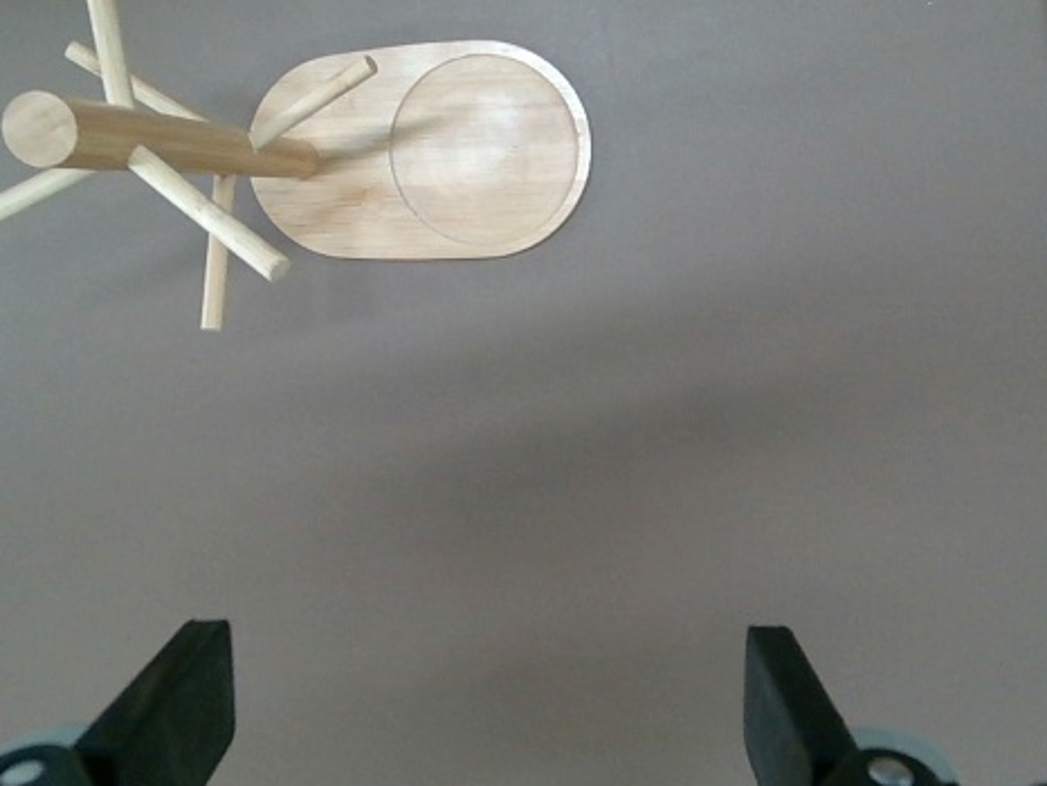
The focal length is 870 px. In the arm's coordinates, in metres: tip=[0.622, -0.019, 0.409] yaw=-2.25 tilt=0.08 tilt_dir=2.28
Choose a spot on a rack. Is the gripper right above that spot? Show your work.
Rack: at (430, 158)
Where the gripper would land: (542, 300)
Error right in the image: about -0.070 m
Error up in the image: about 0.094 m
Image right, in the arm's axes = (cos(yaw), sin(yaw)) = (cos(-2.25), sin(-2.25)) = (-0.628, -0.778)
Image up, in the arm's axes = (-sin(yaw), cos(yaw)) = (0.778, -0.628)
Move = error right * image right + error up * image up = -0.070 * (-0.628, -0.778) + 0.094 * (0.778, -0.628) = (0.117, -0.005) m
New position = tip + move = (0.622, -0.019) + (0.117, -0.005) = (0.739, -0.024) m
Distance to move = sqrt(0.117^2 + (-0.005)^2) = 0.117 m
Lined up (within 0.02 m)? 0.117 >= 0.02, so no
